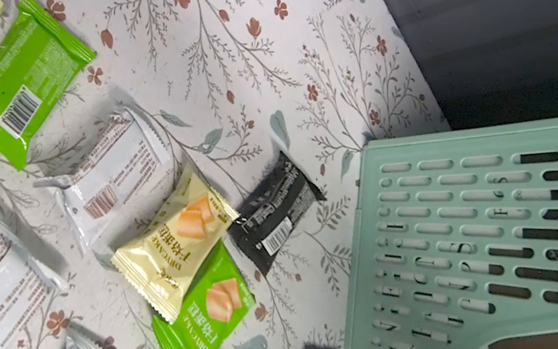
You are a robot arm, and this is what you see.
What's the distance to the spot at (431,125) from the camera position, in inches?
22.7 in
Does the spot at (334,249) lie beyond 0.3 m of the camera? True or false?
true
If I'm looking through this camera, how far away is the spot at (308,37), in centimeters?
43.4 cm
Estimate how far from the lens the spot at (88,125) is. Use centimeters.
26.6 cm
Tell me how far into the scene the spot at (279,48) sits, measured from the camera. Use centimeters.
40.5 cm
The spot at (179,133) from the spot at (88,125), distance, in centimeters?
7.2 cm
